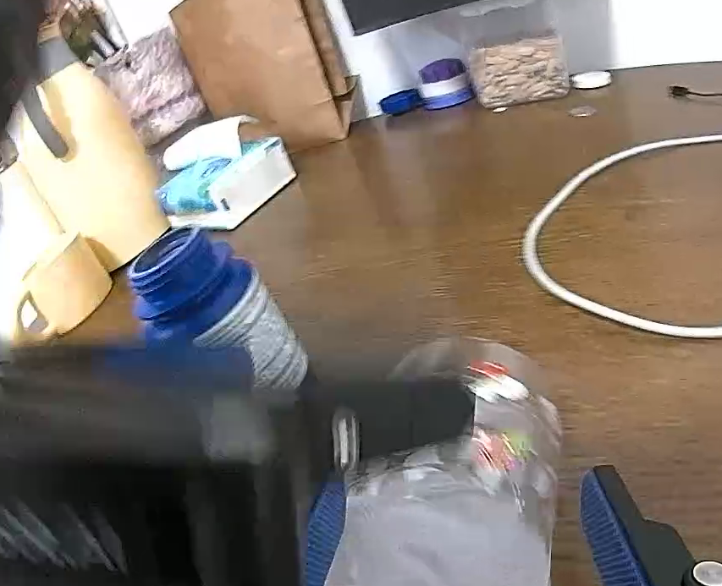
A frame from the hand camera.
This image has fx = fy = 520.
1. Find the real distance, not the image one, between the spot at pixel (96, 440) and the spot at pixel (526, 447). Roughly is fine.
about 4 in
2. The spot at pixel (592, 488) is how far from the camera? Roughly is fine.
about 4 in
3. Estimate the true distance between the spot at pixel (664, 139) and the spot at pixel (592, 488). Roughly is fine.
about 14 in
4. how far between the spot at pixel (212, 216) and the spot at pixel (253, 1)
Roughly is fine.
about 11 in
